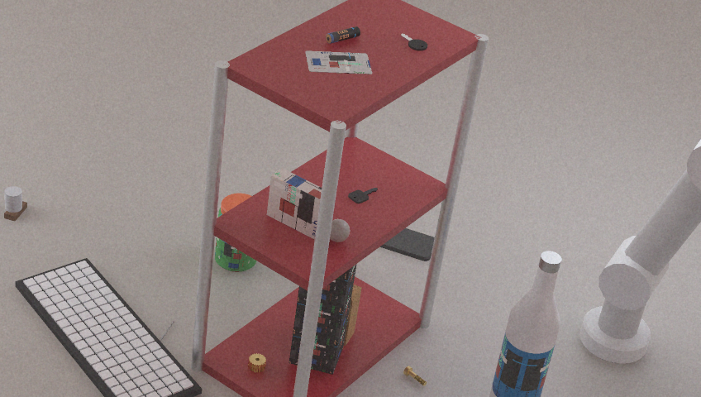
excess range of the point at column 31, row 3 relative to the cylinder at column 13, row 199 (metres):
0.63
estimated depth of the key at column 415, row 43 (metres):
1.98
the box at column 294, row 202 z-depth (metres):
2.02
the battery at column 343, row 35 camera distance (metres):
1.96
